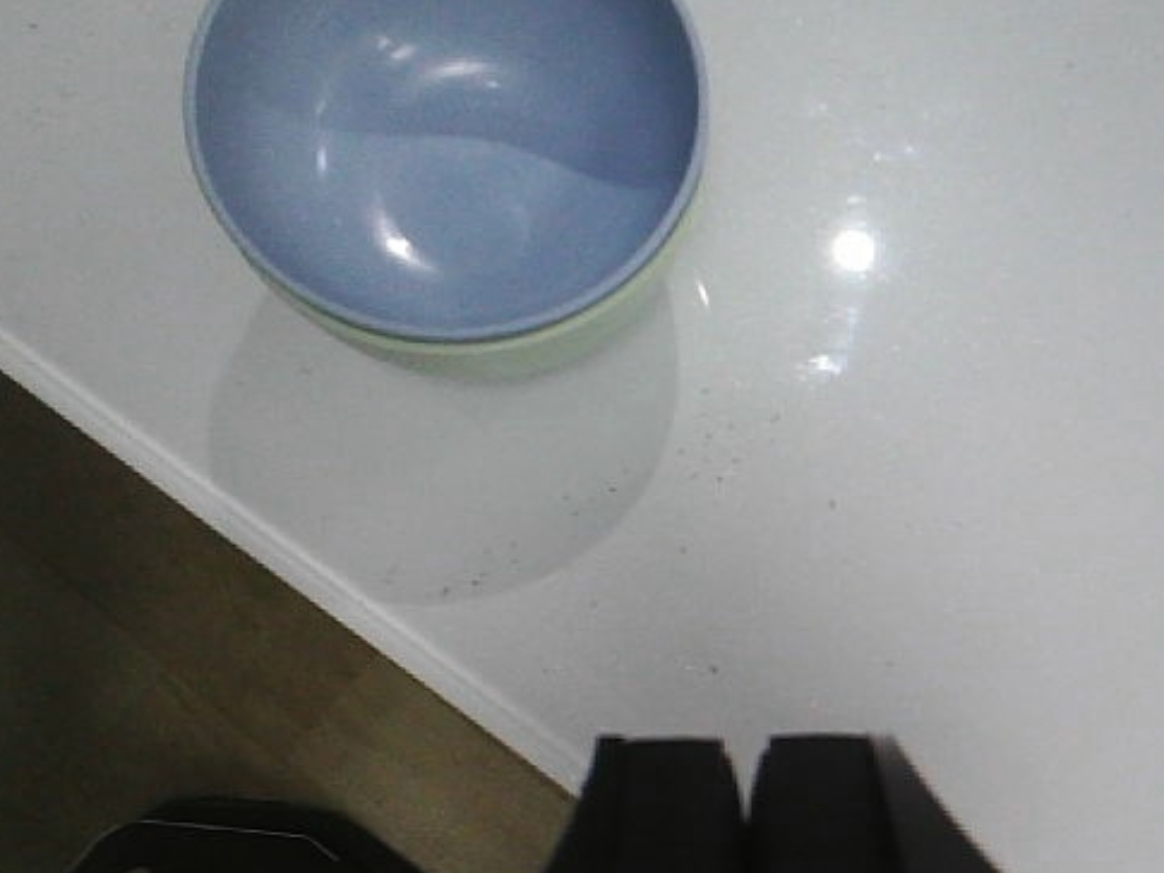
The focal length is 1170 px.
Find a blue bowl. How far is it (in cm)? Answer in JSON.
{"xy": [452, 149], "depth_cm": 35.7}
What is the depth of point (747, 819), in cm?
10.2
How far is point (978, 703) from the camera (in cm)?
31.8
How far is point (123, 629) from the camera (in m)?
1.065
